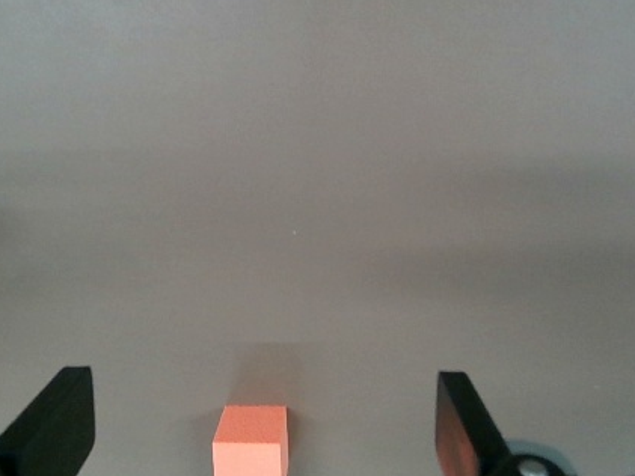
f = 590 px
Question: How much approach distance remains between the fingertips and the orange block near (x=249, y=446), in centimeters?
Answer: 32.4 cm.

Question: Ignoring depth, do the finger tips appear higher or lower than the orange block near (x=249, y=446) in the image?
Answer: Higher.

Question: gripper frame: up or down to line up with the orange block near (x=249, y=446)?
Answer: Down.

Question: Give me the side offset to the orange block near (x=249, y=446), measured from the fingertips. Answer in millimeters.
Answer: Left 38 mm.

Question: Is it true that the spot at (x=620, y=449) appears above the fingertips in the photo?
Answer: No.

